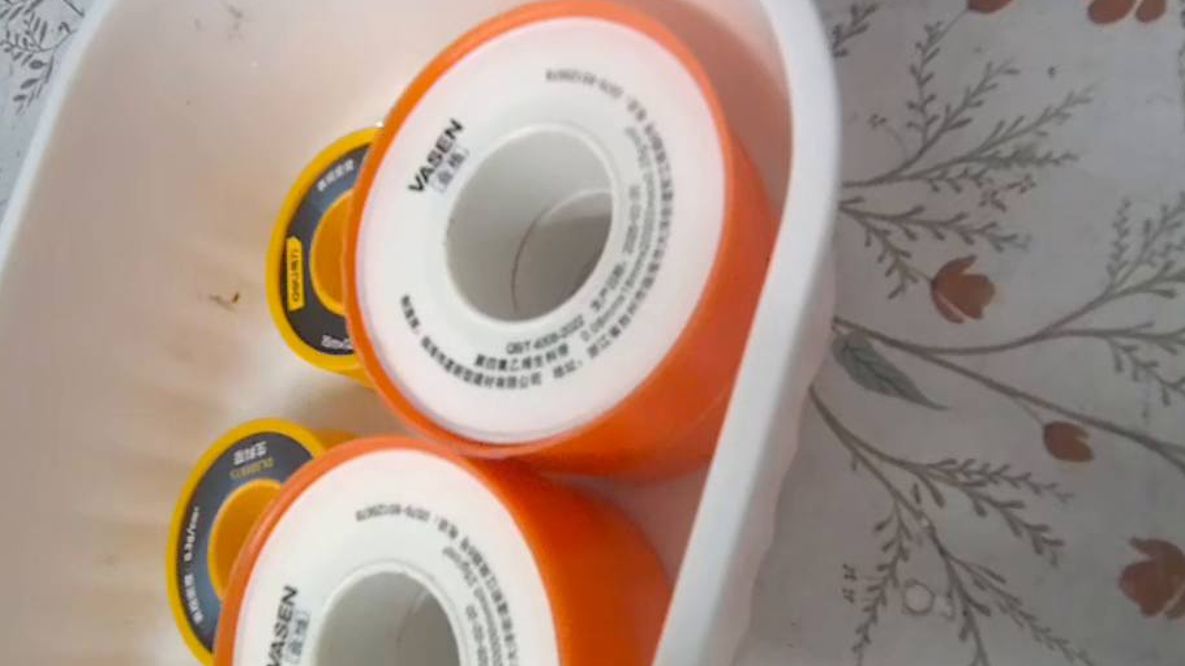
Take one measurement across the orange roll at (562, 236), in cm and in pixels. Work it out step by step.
Real span ≈ 7.1 cm
Endpoints: (526, 460), (600, 1)
Span in the image = √((600 − 526)² + (460 − 1)²) = 465 px
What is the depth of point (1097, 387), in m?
0.152
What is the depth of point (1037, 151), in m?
0.163
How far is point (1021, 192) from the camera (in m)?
0.163
